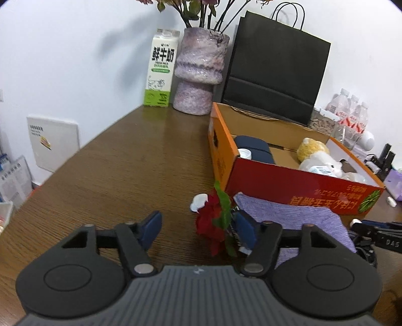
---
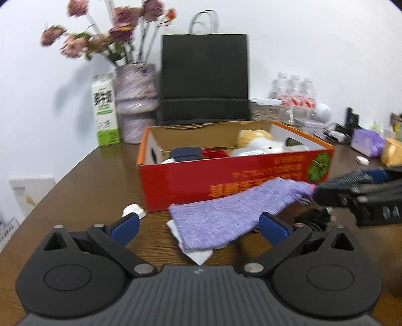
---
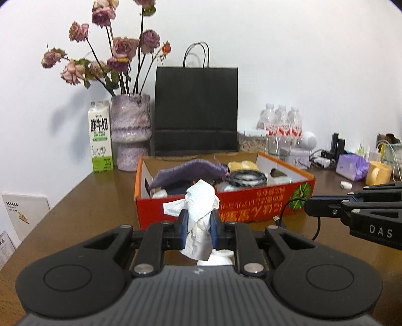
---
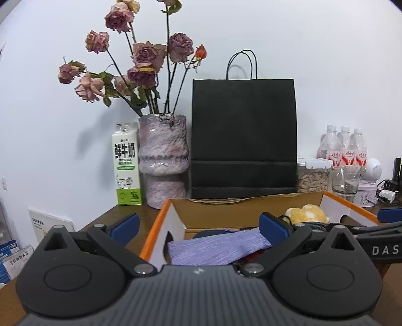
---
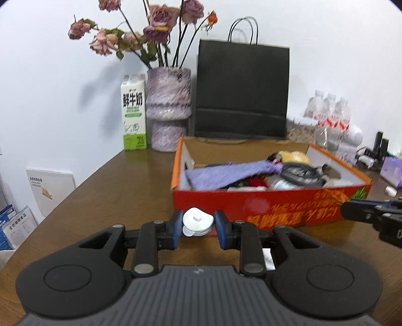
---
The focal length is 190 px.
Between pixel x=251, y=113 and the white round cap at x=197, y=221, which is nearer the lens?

the white round cap at x=197, y=221

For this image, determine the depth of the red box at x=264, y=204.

21.0 cm

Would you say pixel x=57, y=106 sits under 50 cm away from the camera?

no

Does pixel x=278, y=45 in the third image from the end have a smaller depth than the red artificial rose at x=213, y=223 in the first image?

no

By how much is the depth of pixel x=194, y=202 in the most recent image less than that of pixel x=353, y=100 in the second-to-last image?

25.4 cm

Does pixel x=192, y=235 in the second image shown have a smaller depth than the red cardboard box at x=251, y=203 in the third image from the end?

yes

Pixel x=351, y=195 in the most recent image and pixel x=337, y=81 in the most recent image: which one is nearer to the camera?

pixel x=351, y=195 in the most recent image

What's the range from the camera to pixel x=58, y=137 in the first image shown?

72.5 cm

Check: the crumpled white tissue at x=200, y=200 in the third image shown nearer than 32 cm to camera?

yes

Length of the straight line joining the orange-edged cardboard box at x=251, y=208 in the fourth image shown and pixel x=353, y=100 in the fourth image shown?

54.8 cm

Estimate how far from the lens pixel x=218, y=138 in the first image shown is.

27.2 cm

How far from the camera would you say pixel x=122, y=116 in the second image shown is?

53.5 cm

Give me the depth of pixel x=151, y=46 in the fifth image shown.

43.3 cm

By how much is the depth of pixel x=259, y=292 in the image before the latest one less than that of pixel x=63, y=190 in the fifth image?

73.3 cm

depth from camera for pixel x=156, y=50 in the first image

43.3 cm

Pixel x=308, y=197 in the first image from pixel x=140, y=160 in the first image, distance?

24.7 cm

